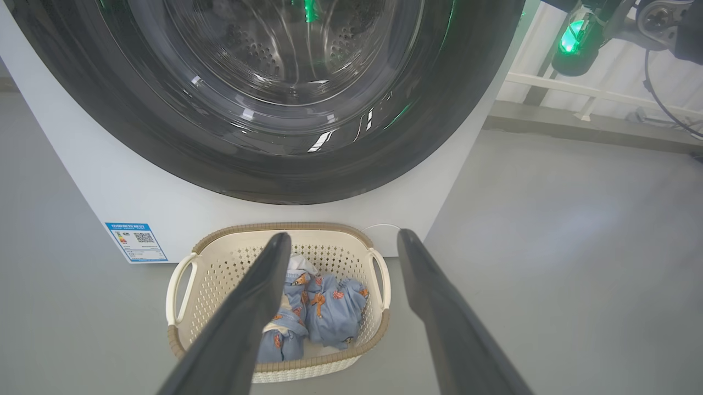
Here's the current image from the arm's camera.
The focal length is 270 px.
Which of the surface at (622, 109) and the surface at (107, 181) is the camera farther from? the surface at (622, 109)
Out of the surface at (59, 187) and the surface at (600, 201), which is closer in? the surface at (59, 187)
I want to know how far the surface at (107, 181) is from the surface at (59, 187). 43.6 centimetres
Quick check: how far is the surface at (609, 239) from the surface at (622, 109)? 98.9 centimetres
Quick one: the surface at (609, 239) or the surface at (322, 304), which is farther out from the camera? the surface at (609, 239)
